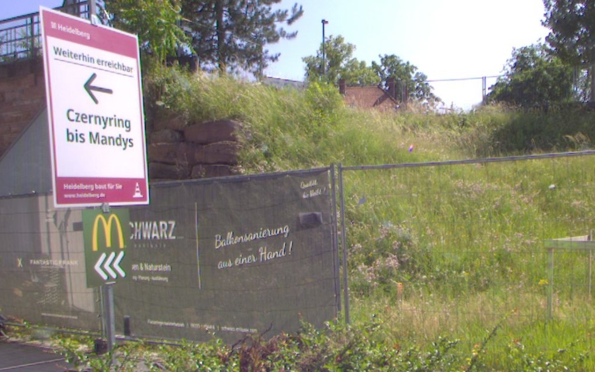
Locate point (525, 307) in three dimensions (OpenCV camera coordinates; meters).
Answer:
(2.68, 1.37, 6.93)

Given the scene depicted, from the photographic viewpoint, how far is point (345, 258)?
5694 millimetres

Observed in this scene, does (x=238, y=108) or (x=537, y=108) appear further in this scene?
(x=537, y=108)

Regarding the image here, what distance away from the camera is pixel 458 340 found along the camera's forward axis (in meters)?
5.76

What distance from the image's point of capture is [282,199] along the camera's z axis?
6053 mm

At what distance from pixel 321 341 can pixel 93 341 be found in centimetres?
384

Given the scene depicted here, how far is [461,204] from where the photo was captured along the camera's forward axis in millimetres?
11895

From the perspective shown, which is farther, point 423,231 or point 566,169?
point 566,169

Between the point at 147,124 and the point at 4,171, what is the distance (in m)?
13.0

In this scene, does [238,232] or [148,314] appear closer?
[238,232]

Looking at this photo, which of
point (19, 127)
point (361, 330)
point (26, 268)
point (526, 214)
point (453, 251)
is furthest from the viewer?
point (19, 127)

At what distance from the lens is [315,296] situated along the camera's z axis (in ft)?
19.2

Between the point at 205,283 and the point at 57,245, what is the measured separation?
2.74 meters

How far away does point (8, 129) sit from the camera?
54.1 feet

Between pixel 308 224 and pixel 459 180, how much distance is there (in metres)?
8.97

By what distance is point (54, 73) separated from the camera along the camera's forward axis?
4082mm

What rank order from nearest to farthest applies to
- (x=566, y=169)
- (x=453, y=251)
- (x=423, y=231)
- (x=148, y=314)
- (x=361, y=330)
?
(x=361, y=330) → (x=148, y=314) → (x=453, y=251) → (x=423, y=231) → (x=566, y=169)

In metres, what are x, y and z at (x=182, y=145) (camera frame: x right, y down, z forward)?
(-2.62, -0.87, 14.69)

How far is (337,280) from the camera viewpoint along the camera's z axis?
224 inches

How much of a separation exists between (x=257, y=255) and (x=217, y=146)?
8092 mm

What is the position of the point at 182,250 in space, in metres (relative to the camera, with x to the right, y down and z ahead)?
(-1.26, 0.69, 6.92)

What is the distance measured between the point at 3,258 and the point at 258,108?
7.54 meters

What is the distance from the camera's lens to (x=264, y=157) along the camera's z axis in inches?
546
